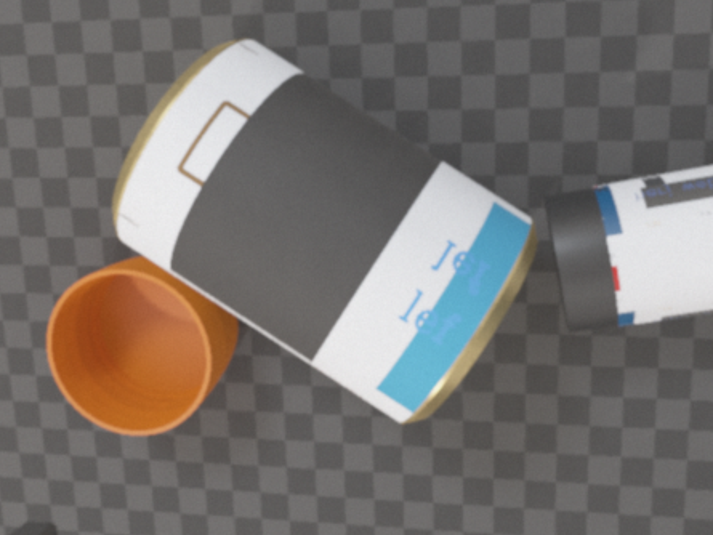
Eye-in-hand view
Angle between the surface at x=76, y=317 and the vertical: 2°
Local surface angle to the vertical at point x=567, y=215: 37°
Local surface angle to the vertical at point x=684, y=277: 78°
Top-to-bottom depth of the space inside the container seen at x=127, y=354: 3.1 cm
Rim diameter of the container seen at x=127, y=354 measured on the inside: 5.6 cm
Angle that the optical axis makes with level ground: 73°
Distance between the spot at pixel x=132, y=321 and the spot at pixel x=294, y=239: 11.8 cm
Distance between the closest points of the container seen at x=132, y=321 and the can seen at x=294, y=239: 0.9 cm
